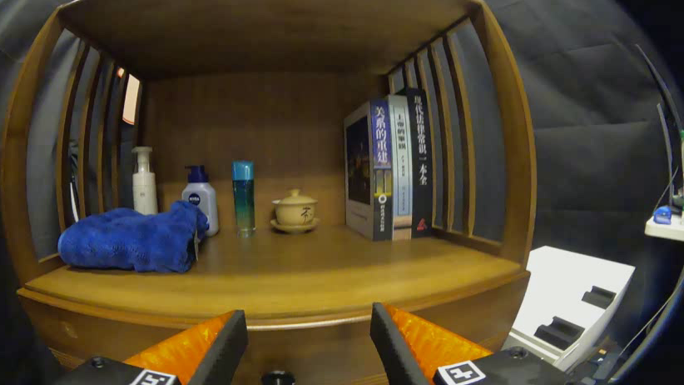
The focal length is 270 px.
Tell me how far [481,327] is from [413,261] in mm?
120

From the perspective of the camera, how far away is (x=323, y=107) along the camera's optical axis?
1.781 feet

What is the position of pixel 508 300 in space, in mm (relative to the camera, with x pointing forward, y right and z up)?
(225, 180, -124)

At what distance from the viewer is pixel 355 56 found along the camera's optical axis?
0.455m

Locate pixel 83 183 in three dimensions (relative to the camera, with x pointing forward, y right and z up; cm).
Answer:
(24.4, -34.6, 1.9)

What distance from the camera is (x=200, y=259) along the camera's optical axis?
0.942 ft

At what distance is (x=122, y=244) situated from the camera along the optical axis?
0.205 metres

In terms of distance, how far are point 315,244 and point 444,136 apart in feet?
0.877

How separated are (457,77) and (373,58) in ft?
0.624

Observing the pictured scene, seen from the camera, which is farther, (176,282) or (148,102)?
(148,102)

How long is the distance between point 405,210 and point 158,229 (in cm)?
33.6

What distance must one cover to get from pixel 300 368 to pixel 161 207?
46.0cm

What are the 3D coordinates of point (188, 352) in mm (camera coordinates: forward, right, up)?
(82, -62, -78)

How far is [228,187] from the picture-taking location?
49.5 centimetres

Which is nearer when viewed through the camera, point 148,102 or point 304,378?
point 304,378

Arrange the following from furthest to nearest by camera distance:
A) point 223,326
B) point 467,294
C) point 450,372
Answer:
point 467,294 > point 223,326 > point 450,372

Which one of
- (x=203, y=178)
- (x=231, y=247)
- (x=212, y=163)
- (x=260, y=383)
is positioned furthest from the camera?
(x=212, y=163)

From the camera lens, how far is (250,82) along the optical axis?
49.9 centimetres

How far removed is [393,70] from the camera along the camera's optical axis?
52.1 centimetres

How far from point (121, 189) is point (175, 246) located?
0.827ft

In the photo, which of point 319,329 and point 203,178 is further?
point 203,178

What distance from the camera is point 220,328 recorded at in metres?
0.113

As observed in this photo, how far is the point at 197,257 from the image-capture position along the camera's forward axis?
0.294 meters
